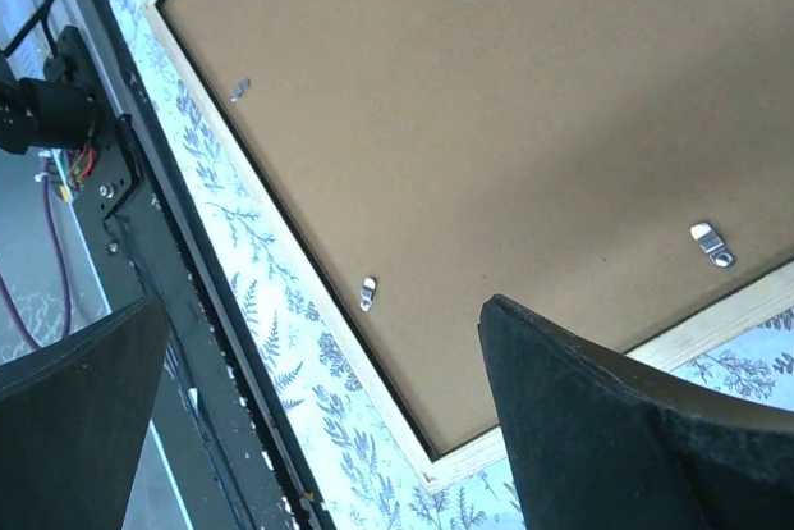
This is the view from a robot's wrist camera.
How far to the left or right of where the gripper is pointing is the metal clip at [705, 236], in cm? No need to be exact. 17cm to the right.
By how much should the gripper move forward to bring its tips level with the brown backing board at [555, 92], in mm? About 161mm.
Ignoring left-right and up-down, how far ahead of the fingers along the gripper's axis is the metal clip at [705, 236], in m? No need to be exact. About 0.08m.
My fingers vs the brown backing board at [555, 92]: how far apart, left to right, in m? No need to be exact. 0.12m to the right.
